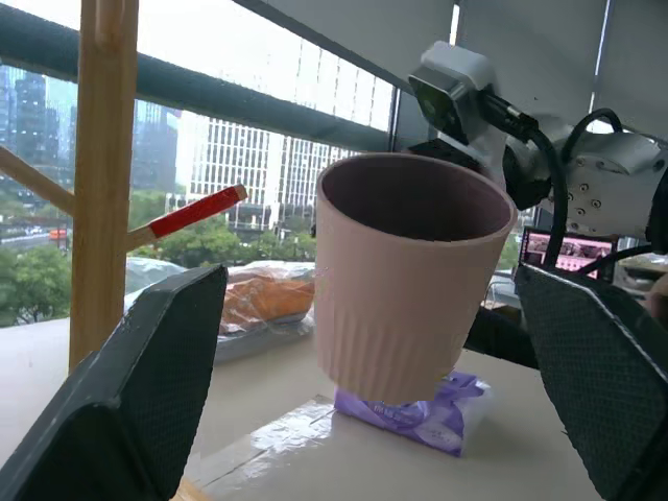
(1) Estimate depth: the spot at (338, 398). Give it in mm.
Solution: 414 mm
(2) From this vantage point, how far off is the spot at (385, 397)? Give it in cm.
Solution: 16.6 cm
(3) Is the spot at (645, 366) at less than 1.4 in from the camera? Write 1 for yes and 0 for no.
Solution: 0
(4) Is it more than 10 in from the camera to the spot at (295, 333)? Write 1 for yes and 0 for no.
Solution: 1
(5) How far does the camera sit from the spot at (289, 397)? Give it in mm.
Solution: 446 mm
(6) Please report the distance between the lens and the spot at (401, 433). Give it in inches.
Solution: 15.2 in
